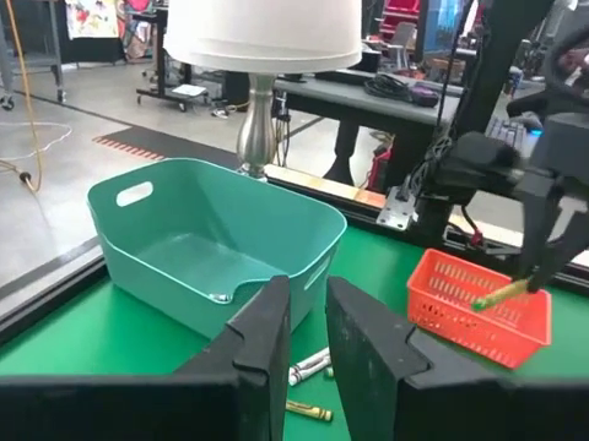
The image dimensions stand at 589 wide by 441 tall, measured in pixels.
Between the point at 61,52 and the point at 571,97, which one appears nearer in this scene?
the point at 571,97

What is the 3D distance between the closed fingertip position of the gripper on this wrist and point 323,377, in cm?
32.6

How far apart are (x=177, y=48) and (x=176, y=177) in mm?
169

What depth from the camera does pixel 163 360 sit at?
0.391 meters

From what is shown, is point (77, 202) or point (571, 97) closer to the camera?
point (571, 97)

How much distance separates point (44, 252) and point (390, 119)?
67.88 inches

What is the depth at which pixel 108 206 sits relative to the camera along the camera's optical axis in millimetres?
463

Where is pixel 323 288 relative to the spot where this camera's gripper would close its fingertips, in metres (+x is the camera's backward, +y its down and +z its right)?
(-0.419, 0.070, 0.033)

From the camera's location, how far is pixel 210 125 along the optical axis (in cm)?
385.3

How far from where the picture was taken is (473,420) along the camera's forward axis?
0.043m

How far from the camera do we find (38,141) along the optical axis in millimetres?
2989

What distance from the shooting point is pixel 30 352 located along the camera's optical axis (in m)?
0.374

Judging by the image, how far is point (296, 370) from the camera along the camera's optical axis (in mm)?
399

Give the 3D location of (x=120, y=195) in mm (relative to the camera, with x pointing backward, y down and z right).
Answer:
(-479, -31, -215)

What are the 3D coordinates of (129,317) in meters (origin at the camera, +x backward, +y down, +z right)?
(-0.435, 0.110, -0.186)

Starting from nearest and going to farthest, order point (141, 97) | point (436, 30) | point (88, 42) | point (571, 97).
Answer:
point (571, 97), point (436, 30), point (141, 97), point (88, 42)

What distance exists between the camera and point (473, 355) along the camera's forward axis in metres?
0.461

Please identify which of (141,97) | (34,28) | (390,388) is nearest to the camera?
(390,388)

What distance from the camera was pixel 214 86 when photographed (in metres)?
4.685

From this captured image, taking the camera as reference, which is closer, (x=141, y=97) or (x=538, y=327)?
(x=538, y=327)

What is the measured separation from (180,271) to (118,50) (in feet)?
18.736

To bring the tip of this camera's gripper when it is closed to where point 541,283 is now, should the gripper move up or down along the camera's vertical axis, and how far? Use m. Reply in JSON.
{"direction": "down", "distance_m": 0.029}

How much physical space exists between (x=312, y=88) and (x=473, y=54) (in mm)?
529

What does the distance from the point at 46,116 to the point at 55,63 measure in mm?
784

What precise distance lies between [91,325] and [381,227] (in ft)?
1.533

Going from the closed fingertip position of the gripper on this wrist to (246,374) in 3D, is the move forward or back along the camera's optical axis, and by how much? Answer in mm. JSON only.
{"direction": "back", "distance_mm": 52}

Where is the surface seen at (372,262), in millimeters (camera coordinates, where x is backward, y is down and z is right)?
(-607, 64, 116)
